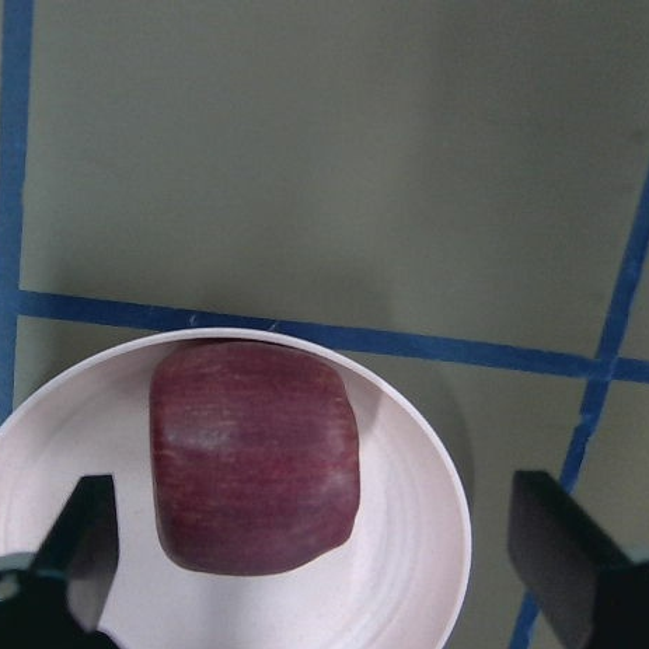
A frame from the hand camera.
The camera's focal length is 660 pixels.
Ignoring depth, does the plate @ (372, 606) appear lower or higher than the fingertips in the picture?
lower

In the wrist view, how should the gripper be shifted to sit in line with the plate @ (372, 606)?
right by 3.4 cm; down by 10.5 cm

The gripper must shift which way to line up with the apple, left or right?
left

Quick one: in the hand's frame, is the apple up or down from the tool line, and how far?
up by 0.5 cm

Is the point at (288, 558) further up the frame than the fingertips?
no

